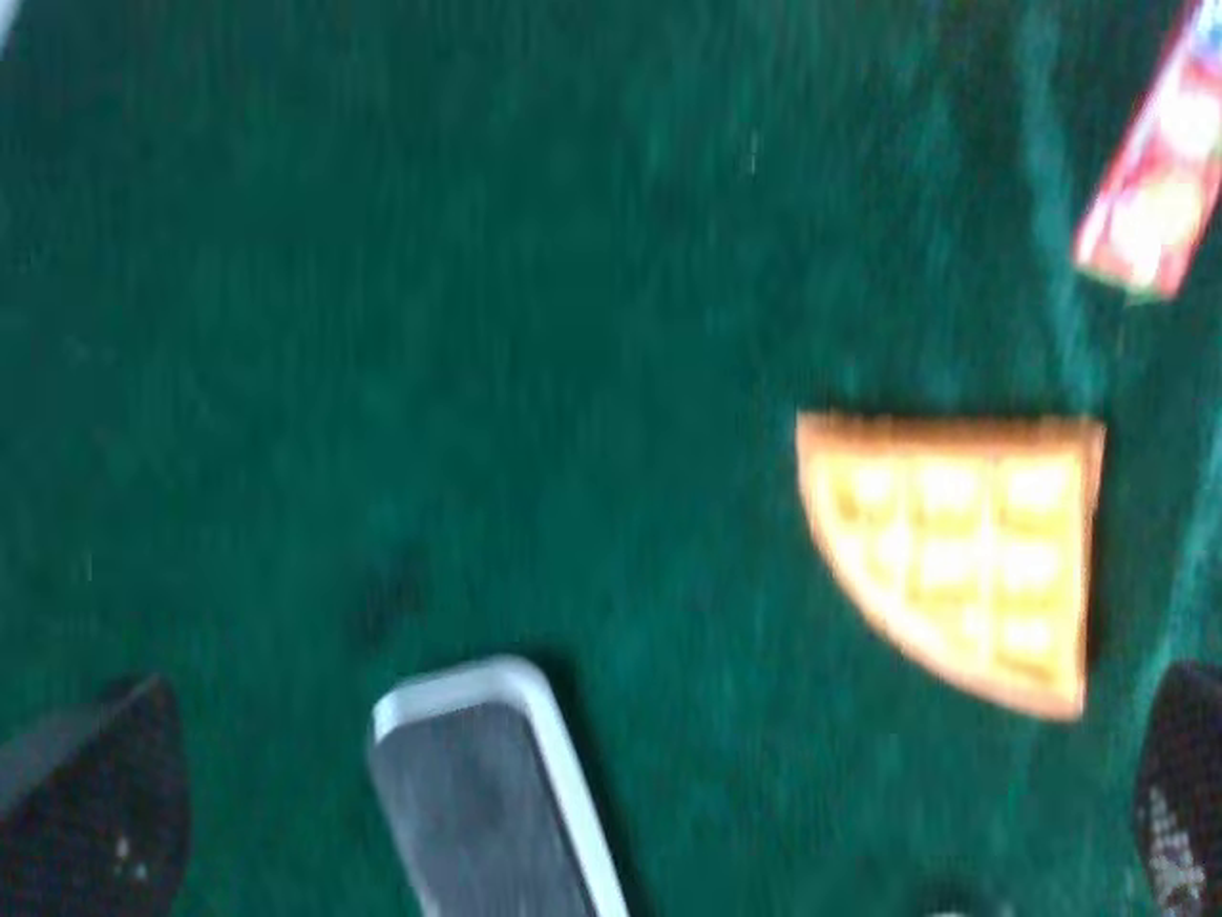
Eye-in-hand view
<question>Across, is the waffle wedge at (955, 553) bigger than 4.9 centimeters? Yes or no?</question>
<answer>Yes</answer>
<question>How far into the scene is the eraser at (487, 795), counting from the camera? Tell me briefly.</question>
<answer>About 37.1 centimeters.</answer>
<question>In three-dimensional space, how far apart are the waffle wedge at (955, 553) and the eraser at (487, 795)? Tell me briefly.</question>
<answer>Around 16.4 centimeters.</answer>
